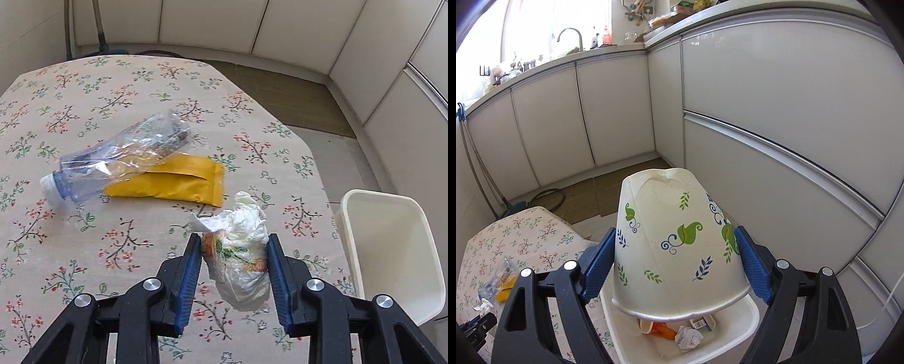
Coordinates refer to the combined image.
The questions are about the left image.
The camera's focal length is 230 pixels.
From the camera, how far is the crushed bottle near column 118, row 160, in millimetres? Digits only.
230
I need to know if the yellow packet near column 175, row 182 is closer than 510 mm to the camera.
Yes
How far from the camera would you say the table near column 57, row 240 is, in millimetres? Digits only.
193
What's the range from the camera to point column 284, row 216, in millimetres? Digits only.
264
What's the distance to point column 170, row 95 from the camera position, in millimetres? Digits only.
345
